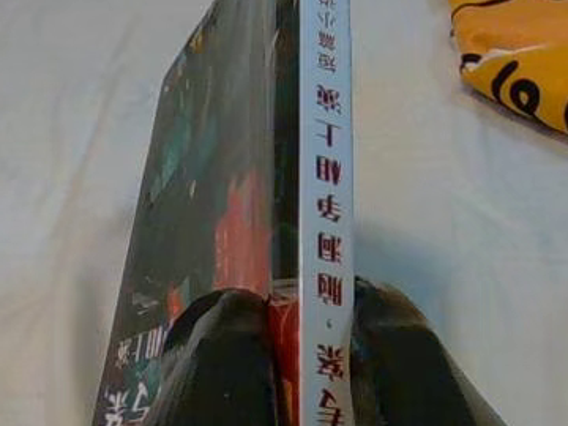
- pixel (529,275) camera range (cm): 24.8
- pixel (87,239) camera range (cm): 30.2
- pixel (434,229) camera range (cm): 27.6
- pixel (507,223) camera range (cm): 27.3
- pixel (559,224) camera range (cm): 26.8
- pixel (343,257) camera range (cm): 8.4
- depth of pixel (411,97) (cm): 36.6
- Euclidean distance pixel (411,97) to pixel (559,224) (cm): 12.7
